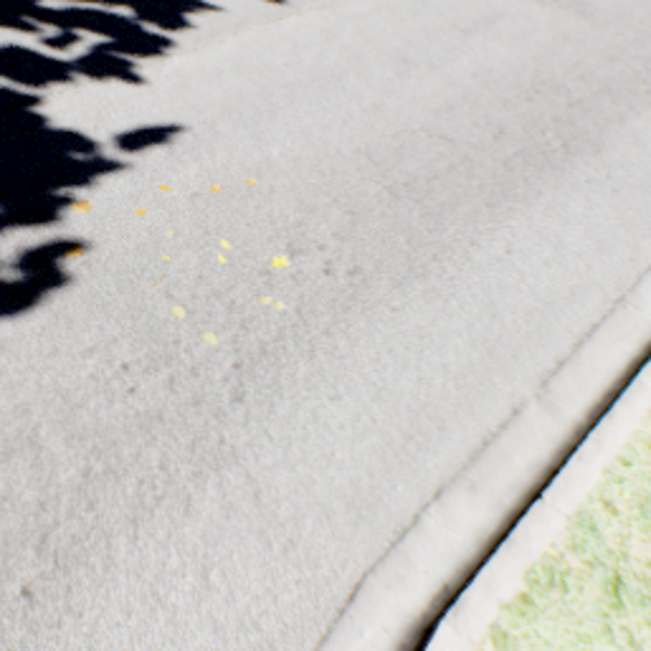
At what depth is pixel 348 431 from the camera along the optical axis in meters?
4.69

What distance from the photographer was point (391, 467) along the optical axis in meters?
4.63

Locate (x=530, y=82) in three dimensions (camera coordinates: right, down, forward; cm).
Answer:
(195, -246, 853)

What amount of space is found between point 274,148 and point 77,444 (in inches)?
128

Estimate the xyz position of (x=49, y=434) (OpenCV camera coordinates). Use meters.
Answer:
(-1.41, 0.56, 4.01)

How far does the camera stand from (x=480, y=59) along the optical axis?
28.3ft

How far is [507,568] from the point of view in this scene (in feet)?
14.1

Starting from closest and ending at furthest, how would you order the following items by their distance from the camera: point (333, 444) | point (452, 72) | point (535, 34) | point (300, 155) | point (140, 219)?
point (333, 444)
point (140, 219)
point (300, 155)
point (452, 72)
point (535, 34)

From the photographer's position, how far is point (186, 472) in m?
4.16

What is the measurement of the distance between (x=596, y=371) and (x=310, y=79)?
3.49 metres

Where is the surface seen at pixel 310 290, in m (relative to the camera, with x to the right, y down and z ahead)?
(-0.14, -0.25, 5.39)

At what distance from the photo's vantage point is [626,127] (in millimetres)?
8345

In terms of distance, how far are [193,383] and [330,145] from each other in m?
2.89

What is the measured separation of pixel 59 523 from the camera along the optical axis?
3725mm

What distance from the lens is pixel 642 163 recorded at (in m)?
7.91

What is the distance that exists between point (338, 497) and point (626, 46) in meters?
7.53

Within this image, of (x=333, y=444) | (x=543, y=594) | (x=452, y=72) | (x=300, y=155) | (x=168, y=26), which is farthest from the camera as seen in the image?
(x=452, y=72)

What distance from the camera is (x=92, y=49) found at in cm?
672

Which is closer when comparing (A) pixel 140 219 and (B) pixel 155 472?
(B) pixel 155 472

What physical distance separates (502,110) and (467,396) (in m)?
3.75

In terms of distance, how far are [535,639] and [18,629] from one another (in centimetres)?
227

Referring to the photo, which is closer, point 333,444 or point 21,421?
point 21,421

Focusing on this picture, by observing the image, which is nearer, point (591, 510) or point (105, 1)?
point (591, 510)
